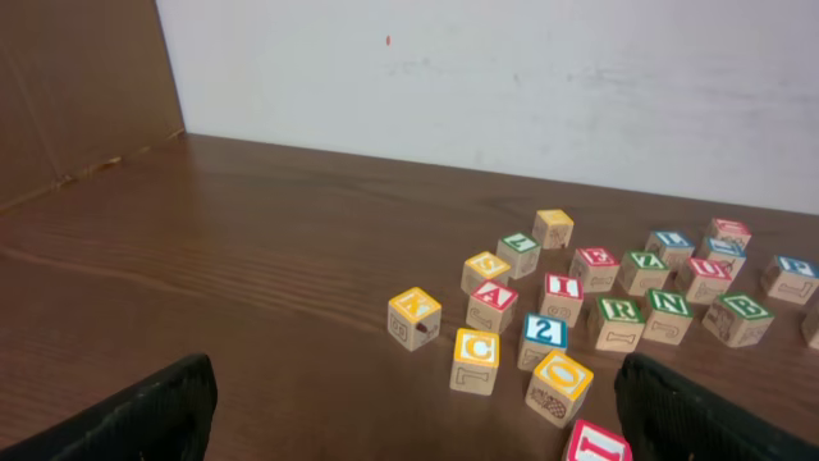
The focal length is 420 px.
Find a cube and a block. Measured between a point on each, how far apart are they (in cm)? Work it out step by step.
Cube: at (476, 363), depth ≈ 26.8 cm
Block: at (413, 307), depth ≈ 31.0 cm
Offset across the image ≈ 4.9 cm
Depth offset = 31.0 - 26.8 = 4.2 cm
Distance = sqrt(offset across the image^2 + depth offset^2) = sqrt(4.9^2 + 4.2^2) = 6.5 cm
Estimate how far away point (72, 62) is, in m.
0.504
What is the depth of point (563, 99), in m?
0.544
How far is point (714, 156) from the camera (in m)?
0.538
